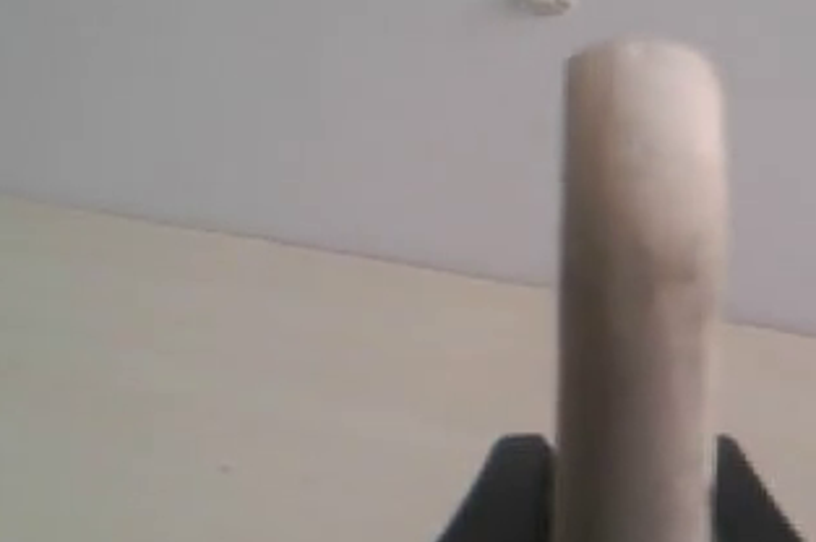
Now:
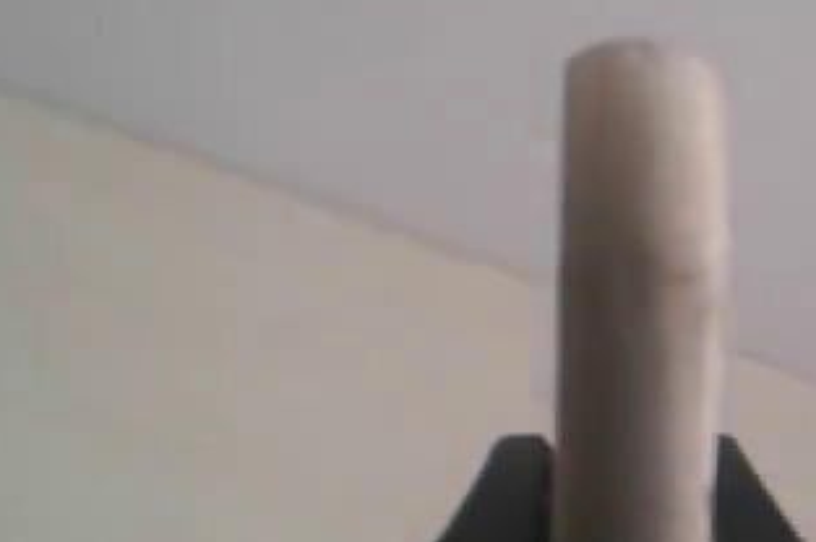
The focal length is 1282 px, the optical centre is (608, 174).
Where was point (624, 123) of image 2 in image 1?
moved
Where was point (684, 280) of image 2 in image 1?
moved
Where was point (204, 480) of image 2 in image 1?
out of view
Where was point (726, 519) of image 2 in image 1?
on the gripper
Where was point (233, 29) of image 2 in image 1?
out of view
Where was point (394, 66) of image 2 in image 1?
out of view
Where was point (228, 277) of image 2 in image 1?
out of view
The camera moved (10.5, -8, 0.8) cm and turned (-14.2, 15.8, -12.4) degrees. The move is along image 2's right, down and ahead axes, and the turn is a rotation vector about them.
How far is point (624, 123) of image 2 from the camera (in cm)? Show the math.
Same point in image 1: it moved, so can't triangulate
Estimated depth ≈ 8.1 cm
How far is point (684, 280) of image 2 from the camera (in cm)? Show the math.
Same point in image 1: it moved, so can't triangulate
Estimated depth ≈ 8.1 cm
